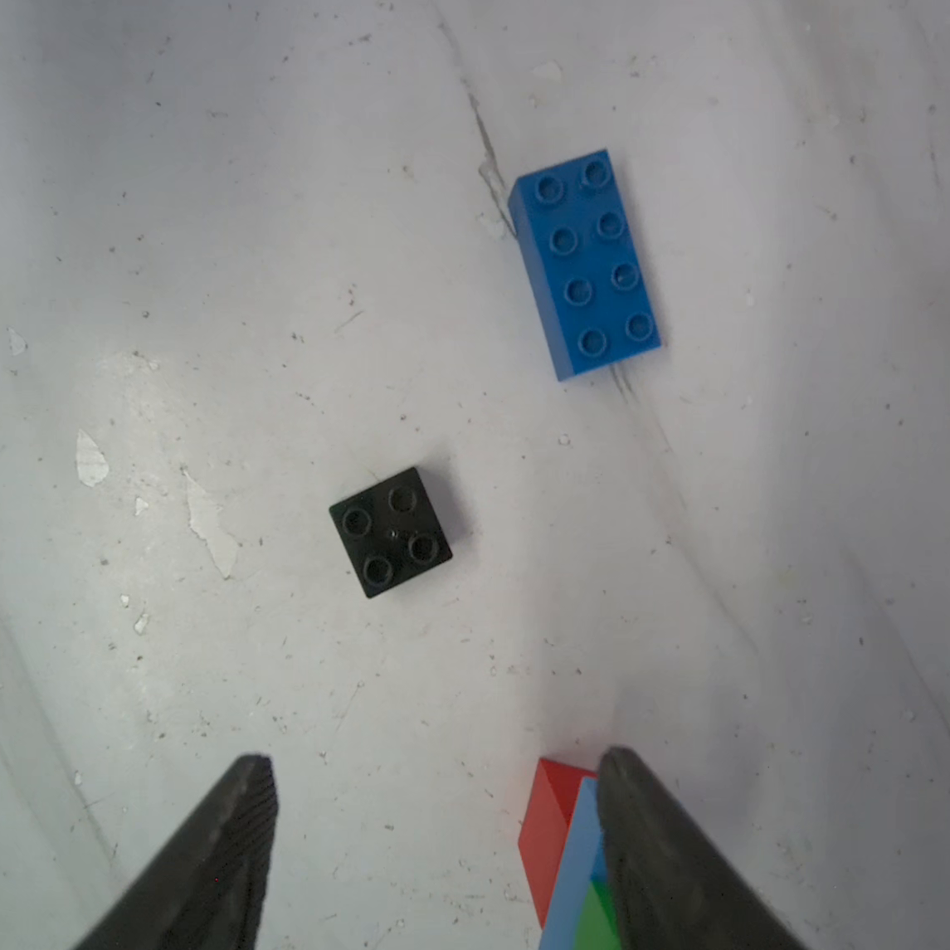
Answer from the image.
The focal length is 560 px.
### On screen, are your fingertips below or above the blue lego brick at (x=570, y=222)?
In the photo, the fingertips are below the blue lego brick at (x=570, y=222).

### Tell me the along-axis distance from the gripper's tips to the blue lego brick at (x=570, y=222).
Approx. 13.6 centimetres.

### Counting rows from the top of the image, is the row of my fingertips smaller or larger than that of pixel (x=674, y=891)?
The row number is smaller for the fingertips.

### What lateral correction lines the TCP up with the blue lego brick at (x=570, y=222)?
Roughly 4.4 centimetres right for the blue lego brick at (x=570, y=222).

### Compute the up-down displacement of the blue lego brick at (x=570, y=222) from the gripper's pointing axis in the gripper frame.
Go 7.2 centimetres up.

